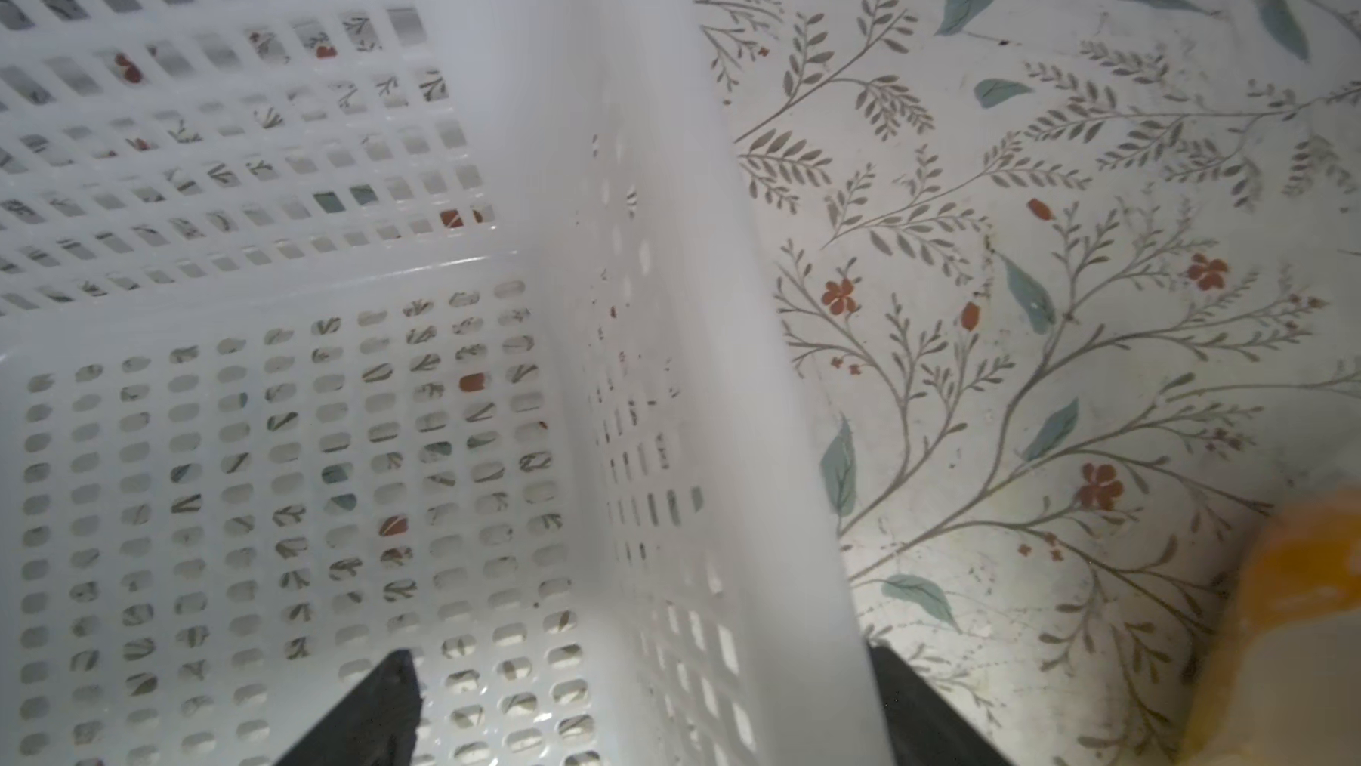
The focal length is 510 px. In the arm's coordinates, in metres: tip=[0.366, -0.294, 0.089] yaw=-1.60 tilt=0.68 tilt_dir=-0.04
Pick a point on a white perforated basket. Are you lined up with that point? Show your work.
White perforated basket: pixel (351, 378)
Where the gripper would land if lowered straight down: (629, 616)
Gap right in the picture ~ -0.094 m
Gap up in the picture ~ 0.070 m
Picture right, in the arm's axes = (cos(yaw), sin(yaw)) = (cos(-1.60), sin(-1.60)) = (-0.029, -1.000)
Picture up, in the arm's axes = (-sin(yaw), cos(yaw)) = (1.000, -0.029)
Move = gap right * picture right + gap up * picture up = -0.094 * (-0.029, -1.000) + 0.070 * (1.000, -0.029) = (0.073, 0.092) m
New position = tip + move = (0.366, -0.294) + (0.073, 0.092) = (0.439, -0.202) m
Distance to move = sqrt(0.073**2 + 0.092**2) = 0.117 m
Lined up (within 0.02 m)? 0.117 >= 0.02, so no
